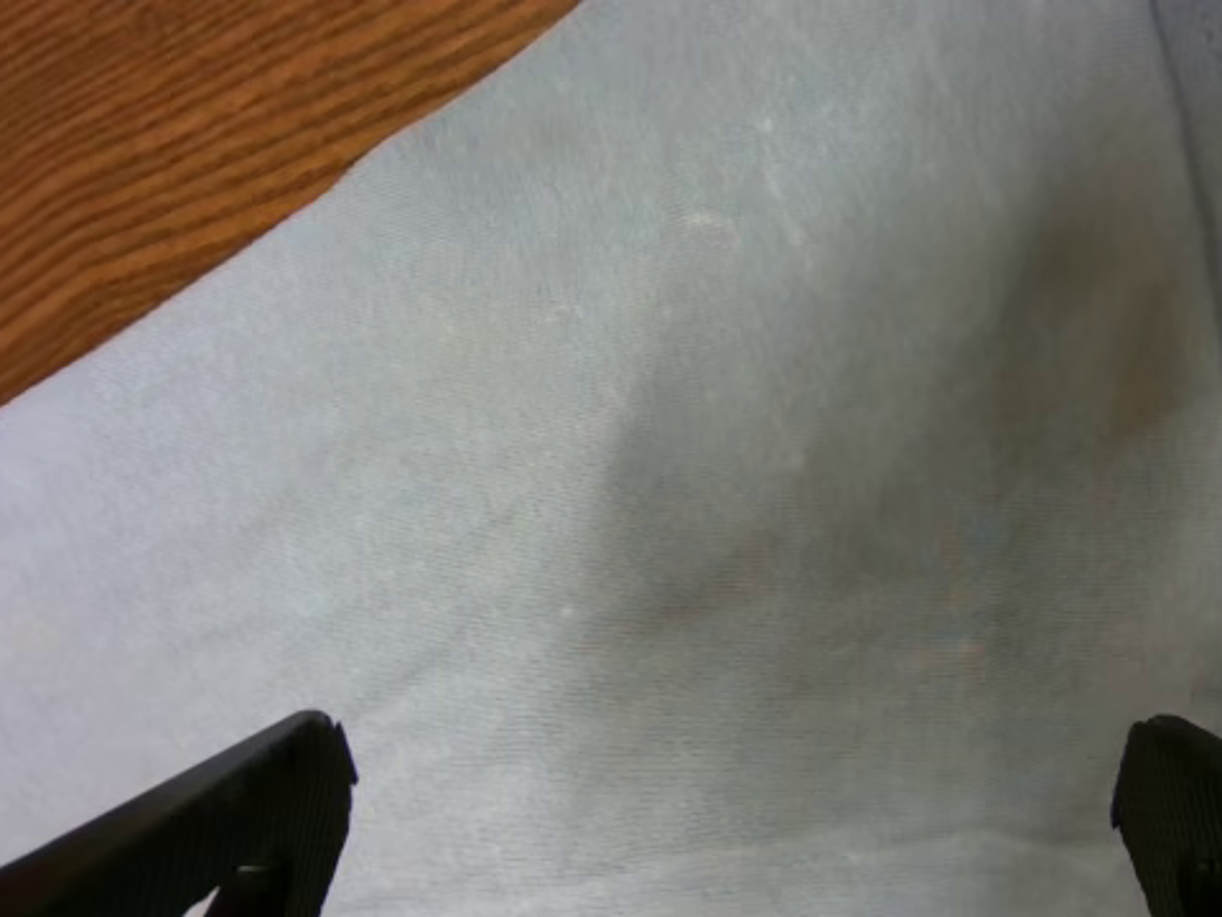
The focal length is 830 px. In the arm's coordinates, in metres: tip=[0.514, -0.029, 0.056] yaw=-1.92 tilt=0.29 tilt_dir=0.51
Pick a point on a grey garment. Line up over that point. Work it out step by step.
Grey garment: pixel (782, 441)
Going straight down, the gripper lands at: (806, 571)
Error right in the picture ≈ -0.004 m
Error up in the picture ≈ 0.024 m
Picture right, in the arm's axes = (cos(yaw), sin(yaw)) = (cos(-1.92), sin(-1.92)) = (-0.342, -0.940)
Picture up, in the arm's axes = (-sin(yaw), cos(yaw)) = (0.940, -0.342)
Move = error right · picture right + error up · picture up = -0.004 · (-0.342, -0.940) + 0.024 · (0.940, -0.342) = (0.024, -0.004) m
Target = tip + move = (0.514, -0.029) + (0.024, -0.004) = (0.538, -0.033) m
Length of the move = √(0.024² + (-0.004)²) = 0.024 m
Lined up before the move (within 0.02 m)? 0.024 ≥ 0.02, so no
